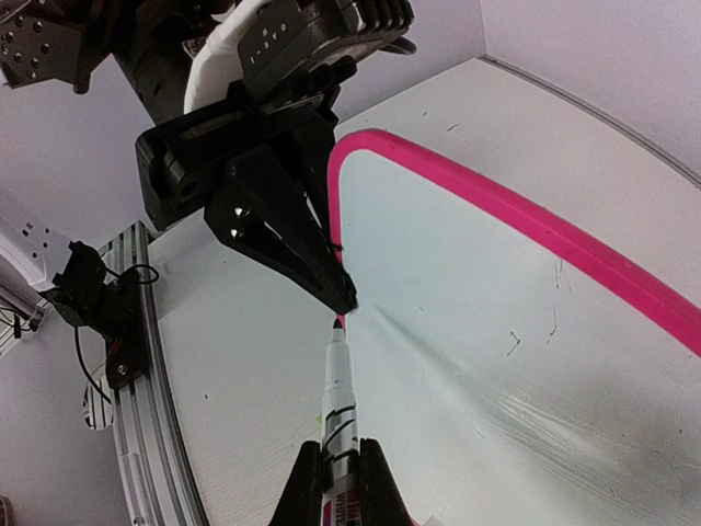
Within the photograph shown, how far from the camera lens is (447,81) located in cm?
60.9

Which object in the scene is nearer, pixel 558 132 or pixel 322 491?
pixel 322 491

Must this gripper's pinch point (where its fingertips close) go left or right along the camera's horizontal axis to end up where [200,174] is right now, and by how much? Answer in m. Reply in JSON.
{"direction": "left", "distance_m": 0.056}

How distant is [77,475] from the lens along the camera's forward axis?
1.198 feet

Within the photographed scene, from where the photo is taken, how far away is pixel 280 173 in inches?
5.70

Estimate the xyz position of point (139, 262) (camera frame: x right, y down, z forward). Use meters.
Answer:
(-0.329, -0.002, 0.552)

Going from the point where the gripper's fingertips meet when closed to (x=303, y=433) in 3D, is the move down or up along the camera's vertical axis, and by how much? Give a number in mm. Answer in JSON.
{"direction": "down", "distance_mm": 112}

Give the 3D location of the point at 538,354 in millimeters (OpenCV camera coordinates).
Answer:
(50, 23, 86)

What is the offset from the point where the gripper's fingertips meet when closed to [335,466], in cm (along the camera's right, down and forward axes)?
(-0.4, 0.0, -0.7)

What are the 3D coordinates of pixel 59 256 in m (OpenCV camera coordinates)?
(-0.323, -0.008, 0.348)

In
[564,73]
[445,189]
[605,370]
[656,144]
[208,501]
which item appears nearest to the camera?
[605,370]

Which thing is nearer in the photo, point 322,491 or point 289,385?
point 322,491

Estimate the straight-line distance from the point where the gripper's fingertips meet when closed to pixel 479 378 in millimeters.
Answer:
47

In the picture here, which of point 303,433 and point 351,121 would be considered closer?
point 303,433

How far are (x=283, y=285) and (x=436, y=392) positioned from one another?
0.34 meters

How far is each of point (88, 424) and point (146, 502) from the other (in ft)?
0.53

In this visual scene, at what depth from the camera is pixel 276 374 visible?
38.5 cm

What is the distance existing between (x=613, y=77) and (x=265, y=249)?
0.58 meters

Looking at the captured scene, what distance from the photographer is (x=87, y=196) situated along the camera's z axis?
51.8cm

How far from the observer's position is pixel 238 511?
307 mm

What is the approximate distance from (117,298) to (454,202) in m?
0.50

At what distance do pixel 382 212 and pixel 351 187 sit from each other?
0.052ft

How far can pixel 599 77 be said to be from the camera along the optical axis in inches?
17.57

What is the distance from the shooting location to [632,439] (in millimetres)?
67

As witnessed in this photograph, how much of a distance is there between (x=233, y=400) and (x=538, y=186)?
0.44 m

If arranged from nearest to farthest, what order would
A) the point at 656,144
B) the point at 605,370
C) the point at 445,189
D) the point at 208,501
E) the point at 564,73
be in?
the point at 605,370
the point at 445,189
the point at 208,501
the point at 656,144
the point at 564,73

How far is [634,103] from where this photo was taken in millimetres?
410
